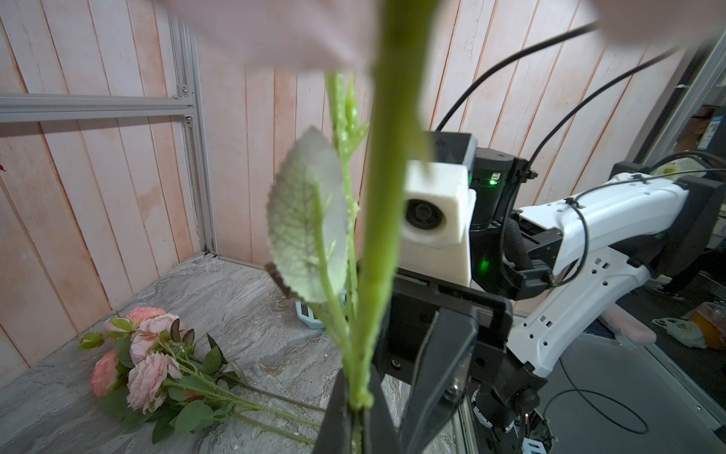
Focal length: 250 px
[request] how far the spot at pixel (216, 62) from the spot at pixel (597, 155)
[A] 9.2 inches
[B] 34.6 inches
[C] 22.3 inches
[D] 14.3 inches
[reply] [B] 34.6 inches
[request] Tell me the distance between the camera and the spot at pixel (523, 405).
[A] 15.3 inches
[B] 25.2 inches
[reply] [A] 15.3 inches
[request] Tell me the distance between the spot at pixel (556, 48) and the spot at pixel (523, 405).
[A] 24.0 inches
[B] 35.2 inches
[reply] [A] 24.0 inches
